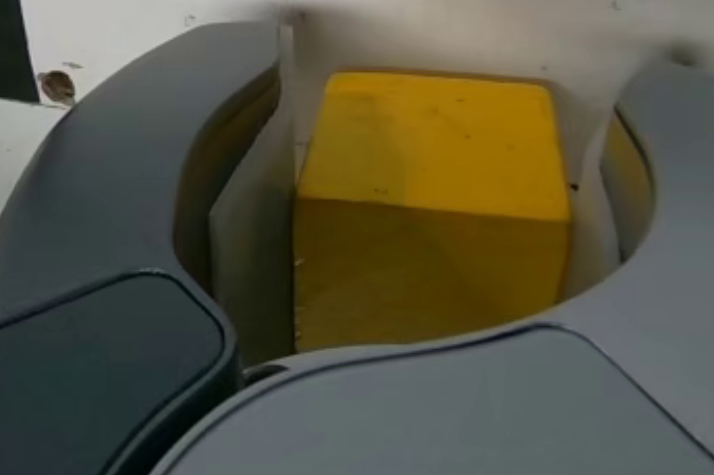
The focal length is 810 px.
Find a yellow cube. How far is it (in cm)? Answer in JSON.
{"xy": [430, 196], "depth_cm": 11.5}
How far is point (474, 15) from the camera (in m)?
0.142
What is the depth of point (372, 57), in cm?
15.1
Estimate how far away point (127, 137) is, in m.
0.094
